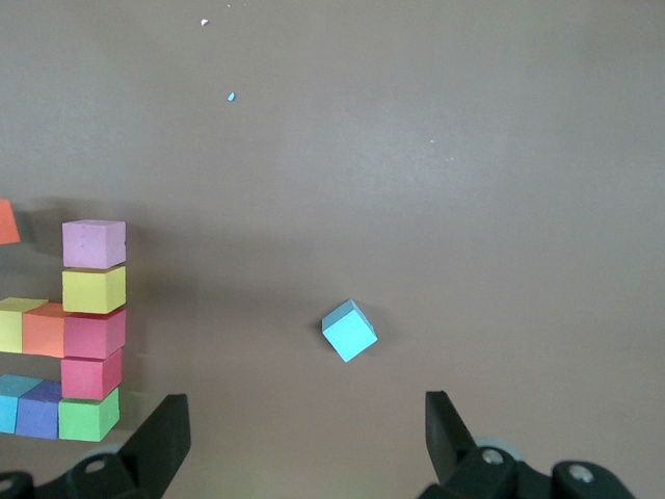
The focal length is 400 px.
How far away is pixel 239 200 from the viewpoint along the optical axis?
614 millimetres

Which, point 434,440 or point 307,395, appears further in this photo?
point 307,395

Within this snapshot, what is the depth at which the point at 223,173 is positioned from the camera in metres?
0.607

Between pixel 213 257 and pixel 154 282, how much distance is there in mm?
102

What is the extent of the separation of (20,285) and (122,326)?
0.172 metres

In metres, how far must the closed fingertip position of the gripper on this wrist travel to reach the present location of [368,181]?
0.483

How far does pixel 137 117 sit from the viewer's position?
593mm

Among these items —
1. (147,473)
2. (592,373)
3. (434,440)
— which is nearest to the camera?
(147,473)

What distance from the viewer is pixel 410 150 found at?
0.608 m

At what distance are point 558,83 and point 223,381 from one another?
2.286 ft

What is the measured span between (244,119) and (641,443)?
85.0 cm

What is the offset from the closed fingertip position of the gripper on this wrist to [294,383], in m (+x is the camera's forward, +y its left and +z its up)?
(0.494, 0.055, -0.156)

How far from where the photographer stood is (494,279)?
0.640 meters

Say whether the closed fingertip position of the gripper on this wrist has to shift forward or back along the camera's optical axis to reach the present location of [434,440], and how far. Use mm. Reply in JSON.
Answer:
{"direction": "back", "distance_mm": 22}

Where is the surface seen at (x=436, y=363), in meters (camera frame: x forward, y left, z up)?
(0.658, -0.167, -0.184)

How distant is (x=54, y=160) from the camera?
23.55 inches

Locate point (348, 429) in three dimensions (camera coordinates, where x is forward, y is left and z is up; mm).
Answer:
(671, -23, -299)

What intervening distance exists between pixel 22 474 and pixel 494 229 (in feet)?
2.054

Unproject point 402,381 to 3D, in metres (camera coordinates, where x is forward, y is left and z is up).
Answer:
(0.661, -0.112, -0.214)

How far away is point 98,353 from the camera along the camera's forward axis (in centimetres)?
58.3

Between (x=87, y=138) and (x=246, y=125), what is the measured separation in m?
0.239

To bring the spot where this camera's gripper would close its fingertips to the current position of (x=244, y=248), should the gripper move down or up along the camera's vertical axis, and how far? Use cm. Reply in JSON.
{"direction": "up", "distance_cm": 6.3}

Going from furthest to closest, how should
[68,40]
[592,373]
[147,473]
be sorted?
[592,373] > [68,40] > [147,473]

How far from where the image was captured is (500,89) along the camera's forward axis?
0.598 metres

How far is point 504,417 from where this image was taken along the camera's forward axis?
67.4cm

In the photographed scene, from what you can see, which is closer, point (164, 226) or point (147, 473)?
point (147, 473)
